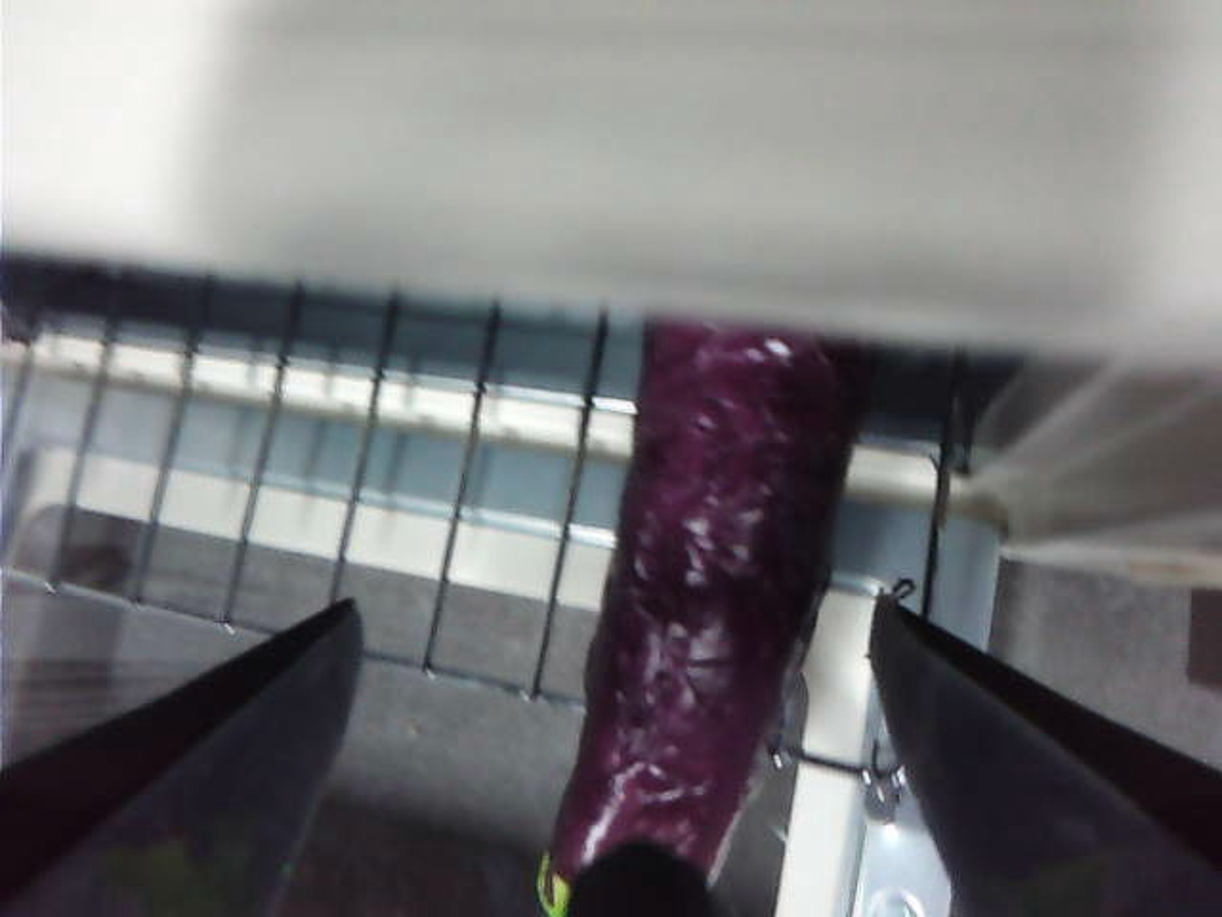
teleop here, will the eggplant fit between the pads at 2 cm open? Reply YES or NO. -> NO
The eggplant is how far from the camera? Report lengths in centimeters. -> 12.6 cm
The length of the eggplant is what? Report lengths in centimeters. -> 7.8 cm
